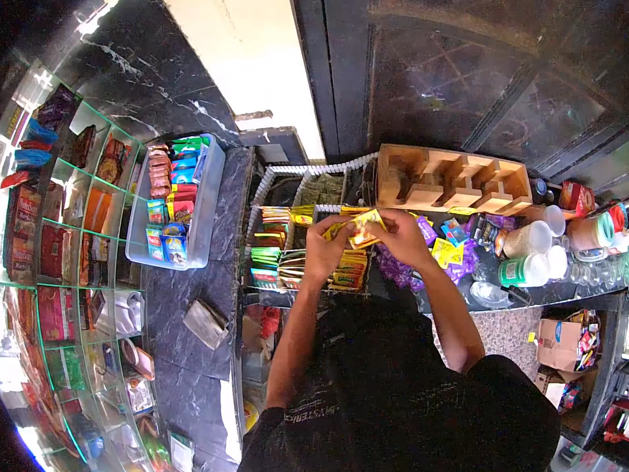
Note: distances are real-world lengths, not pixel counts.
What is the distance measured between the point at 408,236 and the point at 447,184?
1.260ft

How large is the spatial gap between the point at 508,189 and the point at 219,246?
0.84 meters

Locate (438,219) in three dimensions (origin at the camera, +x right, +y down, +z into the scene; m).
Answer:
(0.366, -0.049, 0.664)

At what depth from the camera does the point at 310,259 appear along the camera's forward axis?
0.43 meters

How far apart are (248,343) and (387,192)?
3.236 ft

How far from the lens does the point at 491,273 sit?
0.62 m

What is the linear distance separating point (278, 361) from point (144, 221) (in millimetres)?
521

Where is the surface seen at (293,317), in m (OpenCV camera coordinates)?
(-0.039, 0.142, 0.416)

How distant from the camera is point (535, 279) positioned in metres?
0.46

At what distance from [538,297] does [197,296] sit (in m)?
1.07

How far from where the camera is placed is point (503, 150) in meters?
0.54

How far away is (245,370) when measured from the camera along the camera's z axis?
1109mm

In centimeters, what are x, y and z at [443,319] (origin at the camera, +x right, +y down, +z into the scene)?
(23.0, 15.4, 38.6)

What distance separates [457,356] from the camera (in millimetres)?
363

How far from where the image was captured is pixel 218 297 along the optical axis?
53.8cm

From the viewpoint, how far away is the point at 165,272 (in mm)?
576

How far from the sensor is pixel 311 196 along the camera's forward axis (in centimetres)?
69.2
